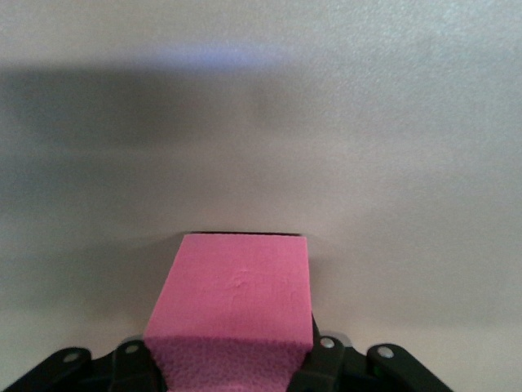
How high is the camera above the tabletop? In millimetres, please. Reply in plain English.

It's 137 mm up.

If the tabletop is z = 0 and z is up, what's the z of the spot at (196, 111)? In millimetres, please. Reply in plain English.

Its height is 0 mm.

